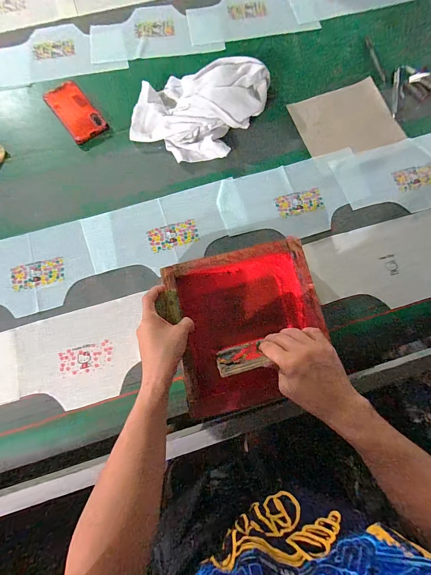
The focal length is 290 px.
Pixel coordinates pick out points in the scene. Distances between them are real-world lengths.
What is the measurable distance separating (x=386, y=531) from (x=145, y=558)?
0.840 ft

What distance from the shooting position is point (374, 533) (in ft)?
0.95

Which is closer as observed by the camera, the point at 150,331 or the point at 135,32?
the point at 150,331

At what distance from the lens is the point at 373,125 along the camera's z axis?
641 mm

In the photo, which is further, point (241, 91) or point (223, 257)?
point (241, 91)

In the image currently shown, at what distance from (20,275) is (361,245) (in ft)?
2.21

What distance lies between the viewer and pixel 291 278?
520mm

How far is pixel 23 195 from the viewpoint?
0.62m

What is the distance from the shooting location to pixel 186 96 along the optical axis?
2.011ft

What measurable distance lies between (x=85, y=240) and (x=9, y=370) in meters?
0.27

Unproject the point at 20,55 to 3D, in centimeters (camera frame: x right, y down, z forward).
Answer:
(-46.9, -55.8, 69.1)

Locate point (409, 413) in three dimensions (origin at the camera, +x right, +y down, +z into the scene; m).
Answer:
(0.886, 0.576, 1.311)

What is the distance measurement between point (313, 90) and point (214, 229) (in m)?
0.45

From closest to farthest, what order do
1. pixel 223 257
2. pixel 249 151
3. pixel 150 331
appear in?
1. pixel 150 331
2. pixel 223 257
3. pixel 249 151

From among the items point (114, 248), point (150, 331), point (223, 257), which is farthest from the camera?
point (114, 248)

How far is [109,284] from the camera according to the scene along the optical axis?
1.850 ft

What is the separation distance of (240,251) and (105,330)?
11.36 inches

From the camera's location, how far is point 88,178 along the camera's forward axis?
0.65m

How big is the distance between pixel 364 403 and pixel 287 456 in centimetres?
19.3

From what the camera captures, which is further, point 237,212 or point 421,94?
point 421,94

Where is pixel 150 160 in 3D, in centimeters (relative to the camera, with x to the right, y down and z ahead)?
(-15.5, -30.0, 68.1)

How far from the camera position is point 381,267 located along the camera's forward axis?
0.57m

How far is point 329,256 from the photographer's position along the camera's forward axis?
1.871 ft
